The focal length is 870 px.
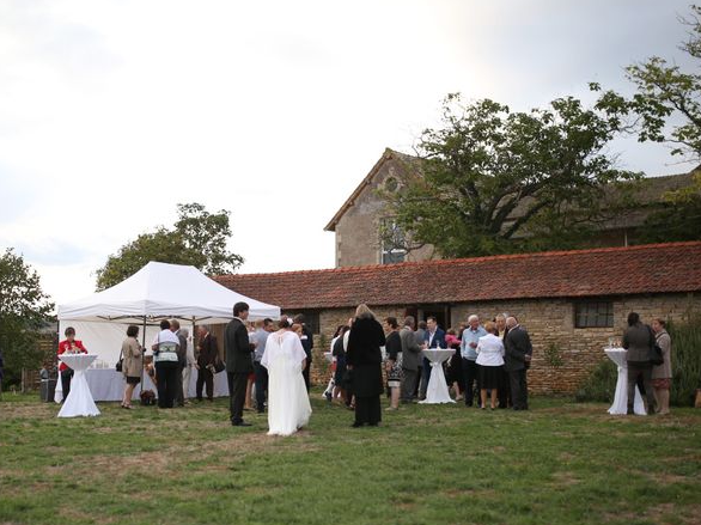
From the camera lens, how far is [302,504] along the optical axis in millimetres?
7182

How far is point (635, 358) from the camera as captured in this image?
1467 cm

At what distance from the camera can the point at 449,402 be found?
18.2 meters

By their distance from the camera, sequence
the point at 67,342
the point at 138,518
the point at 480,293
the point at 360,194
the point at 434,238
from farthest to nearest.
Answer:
the point at 360,194 → the point at 434,238 → the point at 480,293 → the point at 67,342 → the point at 138,518

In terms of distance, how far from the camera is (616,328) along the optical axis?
68.0 ft

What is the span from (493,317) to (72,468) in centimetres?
1491

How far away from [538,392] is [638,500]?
1426 cm

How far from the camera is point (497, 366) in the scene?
54.3 feet

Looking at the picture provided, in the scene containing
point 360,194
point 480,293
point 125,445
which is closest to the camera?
point 125,445

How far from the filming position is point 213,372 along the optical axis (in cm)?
1977

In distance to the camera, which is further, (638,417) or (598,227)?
(598,227)

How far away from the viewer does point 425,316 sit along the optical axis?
79.6 ft

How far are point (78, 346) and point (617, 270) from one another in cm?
1276

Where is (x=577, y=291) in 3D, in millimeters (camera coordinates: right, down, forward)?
(5496, 696, 21225)

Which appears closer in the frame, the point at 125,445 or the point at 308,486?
the point at 308,486

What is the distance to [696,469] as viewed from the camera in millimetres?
8784

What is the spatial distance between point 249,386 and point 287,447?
22.9ft

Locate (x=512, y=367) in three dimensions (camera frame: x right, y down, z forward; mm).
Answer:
(3021, 1962, 16318)

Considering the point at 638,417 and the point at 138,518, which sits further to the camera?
the point at 638,417

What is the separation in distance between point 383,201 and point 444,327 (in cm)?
1471

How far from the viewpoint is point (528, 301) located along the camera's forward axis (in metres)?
22.0

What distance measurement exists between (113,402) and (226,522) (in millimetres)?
13716

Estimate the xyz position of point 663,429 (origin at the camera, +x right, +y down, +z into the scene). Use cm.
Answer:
(436, 233, 1223)
